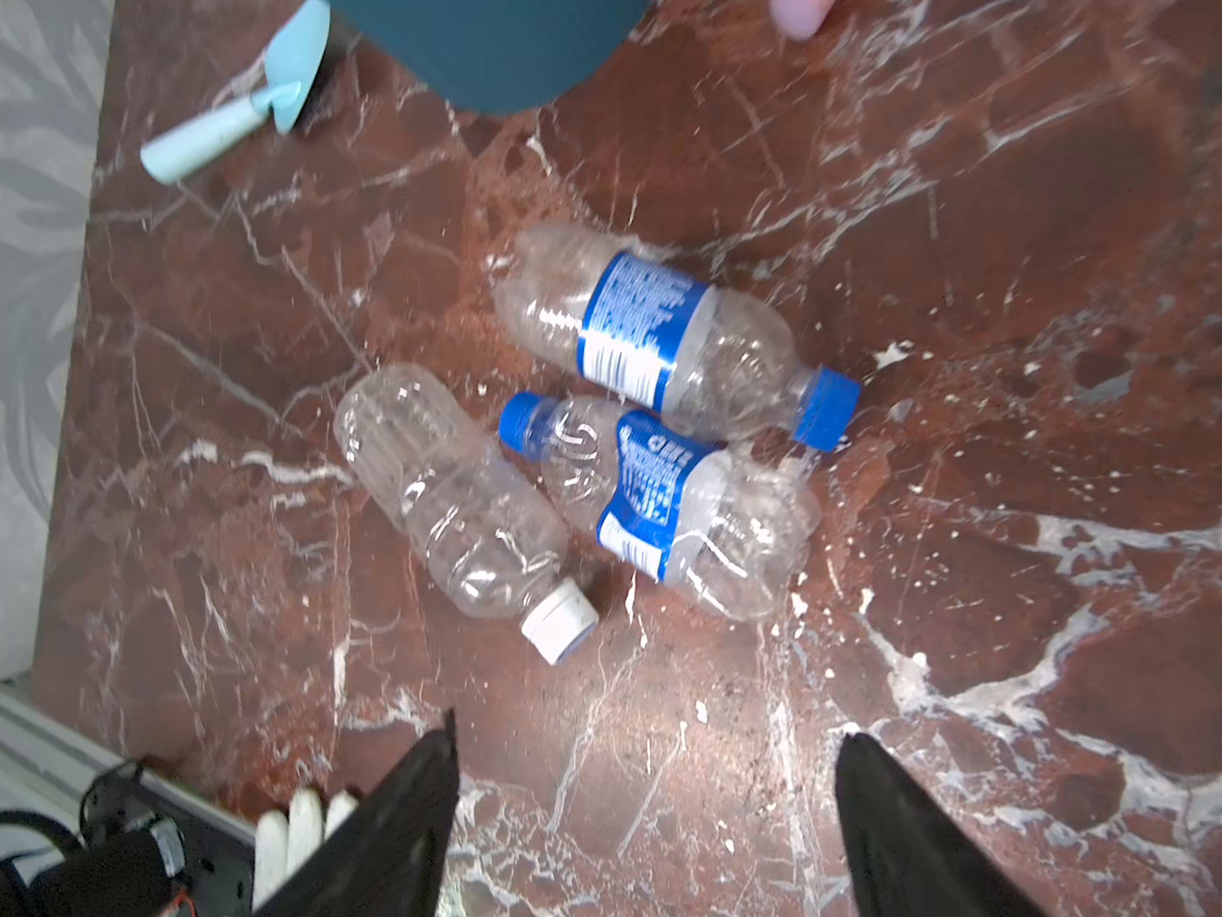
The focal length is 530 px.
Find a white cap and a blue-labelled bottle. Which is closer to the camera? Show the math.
White cap: pixel (557, 624), depth ~ 23.6 cm
Blue-labelled bottle: pixel (683, 344), depth ~ 20.6 cm
Comparison: 20.6 < 23.6
Closer to the camera: blue-labelled bottle
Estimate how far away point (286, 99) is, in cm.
38.3
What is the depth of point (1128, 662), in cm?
19.3
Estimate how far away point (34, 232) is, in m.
0.520
